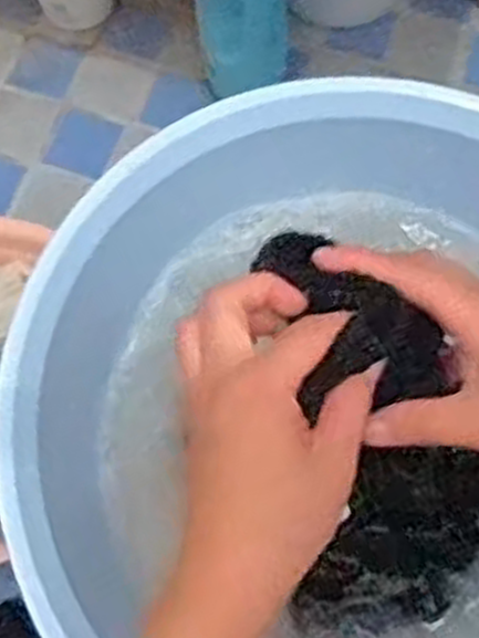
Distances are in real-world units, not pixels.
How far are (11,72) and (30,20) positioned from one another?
0.215 feet

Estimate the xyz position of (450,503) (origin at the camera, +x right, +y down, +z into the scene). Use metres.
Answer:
(0.125, 0.107, 0.562)

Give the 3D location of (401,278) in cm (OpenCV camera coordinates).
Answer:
(7.1, -1.9, 40.1)

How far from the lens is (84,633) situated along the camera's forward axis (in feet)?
1.475

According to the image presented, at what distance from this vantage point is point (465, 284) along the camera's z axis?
0.400 meters

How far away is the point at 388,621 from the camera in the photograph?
0.544 metres

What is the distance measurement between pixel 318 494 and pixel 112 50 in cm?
66.4

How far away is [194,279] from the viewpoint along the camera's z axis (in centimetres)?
60.1

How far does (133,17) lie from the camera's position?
0.906 metres

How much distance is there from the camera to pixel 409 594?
0.550 metres

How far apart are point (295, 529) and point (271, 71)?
620mm

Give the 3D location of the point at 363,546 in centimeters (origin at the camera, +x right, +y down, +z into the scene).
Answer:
(7.2, 13.0, 55.5)

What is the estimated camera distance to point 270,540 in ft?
1.190

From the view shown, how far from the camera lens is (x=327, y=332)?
378mm

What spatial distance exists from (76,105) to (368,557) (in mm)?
548

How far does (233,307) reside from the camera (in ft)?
1.292

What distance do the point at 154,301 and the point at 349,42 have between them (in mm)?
463
